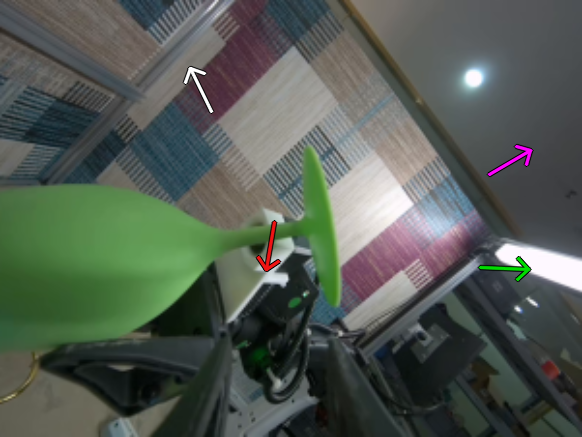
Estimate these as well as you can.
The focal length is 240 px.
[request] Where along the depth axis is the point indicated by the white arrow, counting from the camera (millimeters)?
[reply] approximately 689 millimetres
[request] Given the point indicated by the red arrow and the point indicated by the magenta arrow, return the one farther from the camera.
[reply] the point indicated by the magenta arrow
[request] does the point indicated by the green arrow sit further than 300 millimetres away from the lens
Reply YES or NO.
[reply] YES
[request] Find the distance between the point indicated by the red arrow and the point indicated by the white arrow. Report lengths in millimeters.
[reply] approximately 733 millimetres
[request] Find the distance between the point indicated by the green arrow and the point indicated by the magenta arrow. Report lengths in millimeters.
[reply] approximately 1778 millimetres
